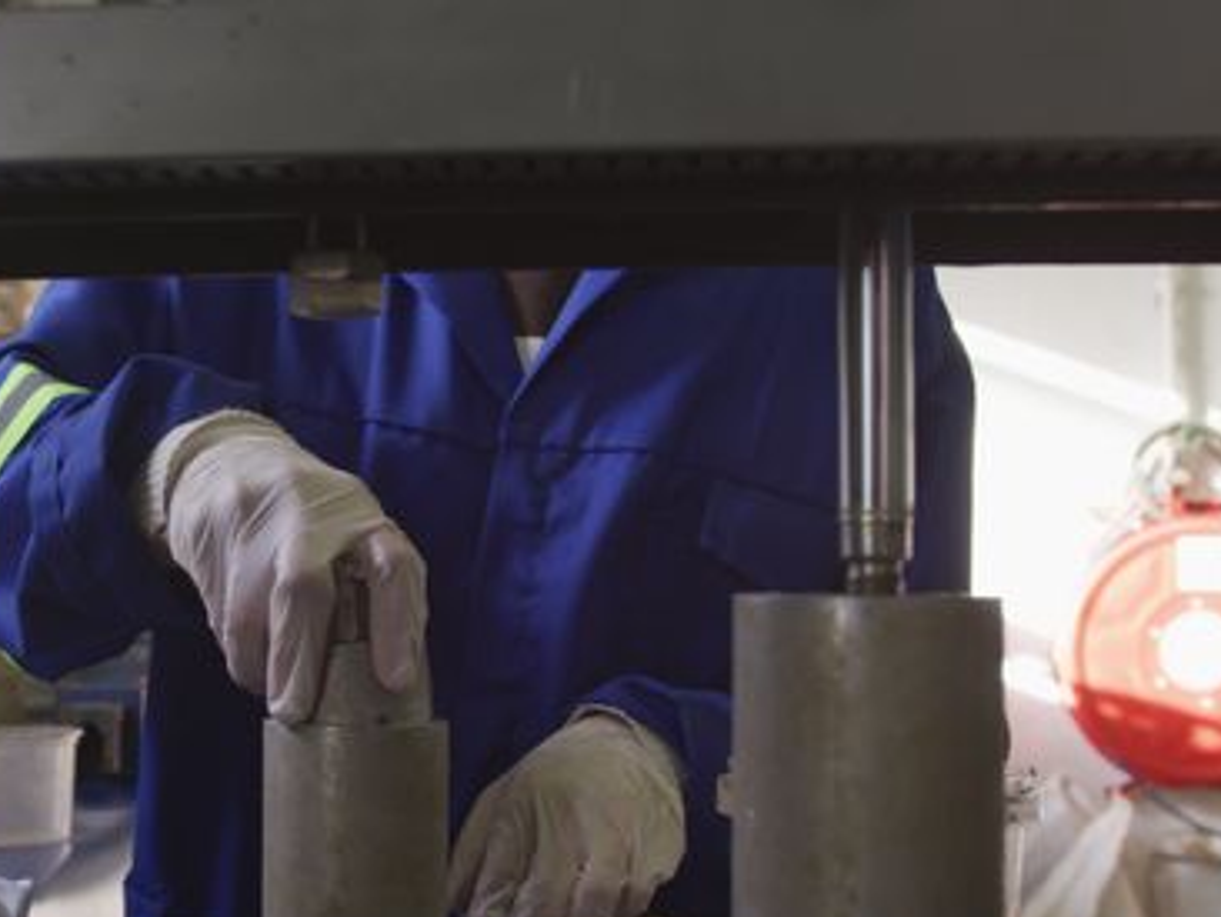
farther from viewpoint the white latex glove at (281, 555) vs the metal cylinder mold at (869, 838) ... the white latex glove
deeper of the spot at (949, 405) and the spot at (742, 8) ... the spot at (949, 405)
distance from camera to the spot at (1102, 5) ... 806 millimetres
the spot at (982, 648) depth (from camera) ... 839 millimetres
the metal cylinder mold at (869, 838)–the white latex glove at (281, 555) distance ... 342 millimetres
